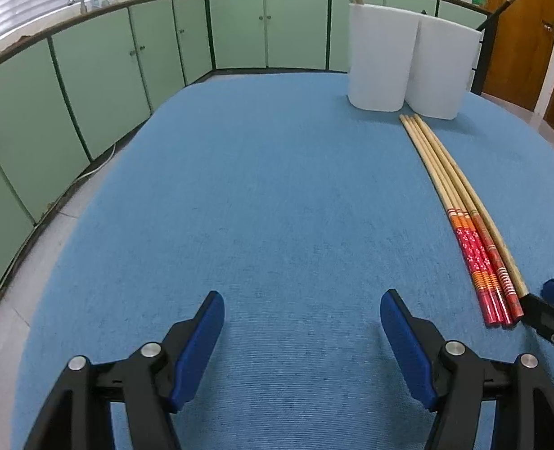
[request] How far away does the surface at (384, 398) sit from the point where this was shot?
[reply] 9.8 centimeters, roughly.
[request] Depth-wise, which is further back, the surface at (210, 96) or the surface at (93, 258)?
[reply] The surface at (210, 96).
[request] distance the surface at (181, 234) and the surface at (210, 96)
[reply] Close to 23.7 centimeters.
